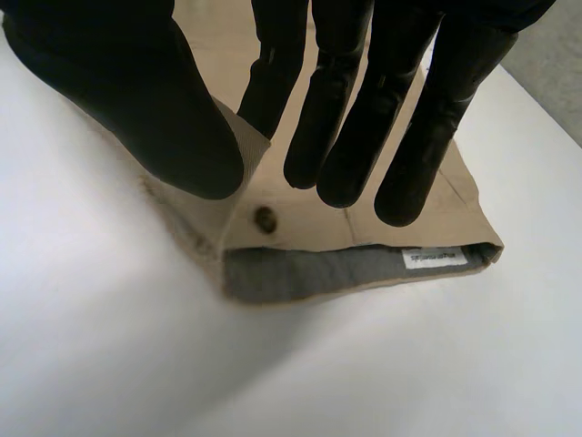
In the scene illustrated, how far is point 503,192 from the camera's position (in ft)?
1.575

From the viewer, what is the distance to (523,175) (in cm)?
51.4

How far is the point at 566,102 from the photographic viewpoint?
61.1 centimetres

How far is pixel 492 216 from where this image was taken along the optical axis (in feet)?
1.480

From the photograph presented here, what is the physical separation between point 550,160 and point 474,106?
146 millimetres

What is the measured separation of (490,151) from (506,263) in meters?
0.179

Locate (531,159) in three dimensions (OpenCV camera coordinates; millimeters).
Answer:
(371, -85, 541)

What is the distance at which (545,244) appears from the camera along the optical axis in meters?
0.458

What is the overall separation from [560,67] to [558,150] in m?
0.151

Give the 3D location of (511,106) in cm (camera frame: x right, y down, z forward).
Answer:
(38.1, -18.6, 60.4)

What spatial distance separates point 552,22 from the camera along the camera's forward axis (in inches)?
23.59

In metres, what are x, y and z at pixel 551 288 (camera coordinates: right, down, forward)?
(0.319, 0.088, 0.429)

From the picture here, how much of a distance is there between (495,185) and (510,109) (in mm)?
200

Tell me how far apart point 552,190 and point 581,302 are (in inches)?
6.56

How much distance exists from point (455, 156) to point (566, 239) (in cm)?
18.8

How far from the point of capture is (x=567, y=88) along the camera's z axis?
1.989 ft

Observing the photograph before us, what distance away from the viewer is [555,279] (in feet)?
1.435

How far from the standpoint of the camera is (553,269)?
1.456 ft
